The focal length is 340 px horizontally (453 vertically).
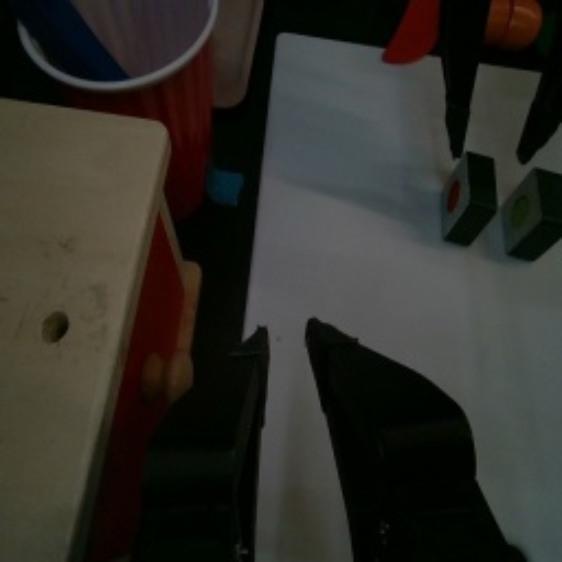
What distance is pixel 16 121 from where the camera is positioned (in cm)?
14.1

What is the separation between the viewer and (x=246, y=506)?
99 mm

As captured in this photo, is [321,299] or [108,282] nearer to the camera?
[108,282]

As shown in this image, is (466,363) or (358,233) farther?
(358,233)

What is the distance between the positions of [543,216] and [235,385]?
232 millimetres

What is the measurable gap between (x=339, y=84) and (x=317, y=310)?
17.3 centimetres

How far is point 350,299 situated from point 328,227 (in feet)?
0.15

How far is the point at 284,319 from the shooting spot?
22.7cm

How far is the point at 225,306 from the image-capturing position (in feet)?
0.75

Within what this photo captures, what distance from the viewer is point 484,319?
23.3cm

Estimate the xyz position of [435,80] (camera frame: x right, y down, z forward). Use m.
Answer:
(0.146, -0.145, 0.319)

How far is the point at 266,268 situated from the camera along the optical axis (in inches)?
9.42

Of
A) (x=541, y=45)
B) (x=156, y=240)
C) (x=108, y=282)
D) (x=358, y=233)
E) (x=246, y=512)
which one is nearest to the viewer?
(x=246, y=512)

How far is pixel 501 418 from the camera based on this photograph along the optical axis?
0.21m

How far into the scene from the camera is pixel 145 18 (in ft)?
0.72

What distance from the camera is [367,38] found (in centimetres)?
33.8

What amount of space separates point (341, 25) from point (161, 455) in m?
0.36

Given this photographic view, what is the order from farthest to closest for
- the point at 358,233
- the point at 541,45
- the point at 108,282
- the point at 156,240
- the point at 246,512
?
1. the point at 541,45
2. the point at 358,233
3. the point at 156,240
4. the point at 108,282
5. the point at 246,512

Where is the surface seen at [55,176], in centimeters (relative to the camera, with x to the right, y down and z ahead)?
(-9.0, -3.2, 13.3)

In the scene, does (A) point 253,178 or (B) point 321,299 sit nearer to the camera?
(B) point 321,299

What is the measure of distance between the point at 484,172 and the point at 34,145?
0.851ft

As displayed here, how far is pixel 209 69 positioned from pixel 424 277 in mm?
176

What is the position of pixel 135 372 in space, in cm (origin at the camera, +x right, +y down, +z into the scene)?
(-6.3, 2.9, 14.5)
